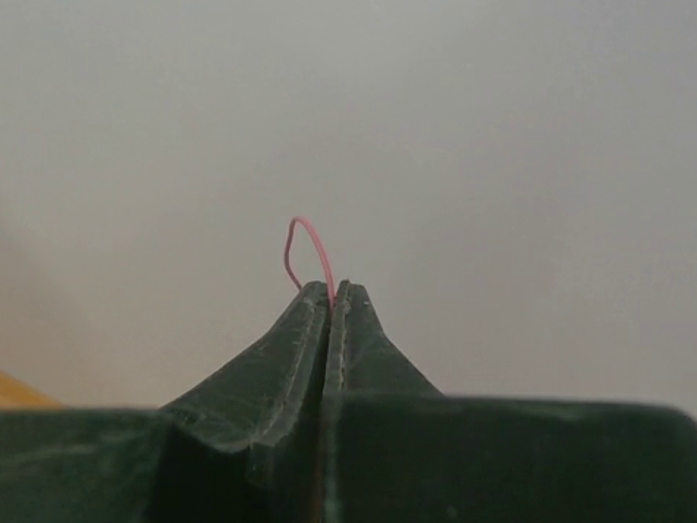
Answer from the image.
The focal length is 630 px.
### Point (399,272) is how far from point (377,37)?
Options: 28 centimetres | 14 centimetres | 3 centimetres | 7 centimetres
14 centimetres

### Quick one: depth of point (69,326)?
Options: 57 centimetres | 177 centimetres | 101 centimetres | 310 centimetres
57 centimetres

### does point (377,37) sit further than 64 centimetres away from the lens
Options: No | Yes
No

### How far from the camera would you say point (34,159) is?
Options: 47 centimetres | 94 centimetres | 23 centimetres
47 centimetres

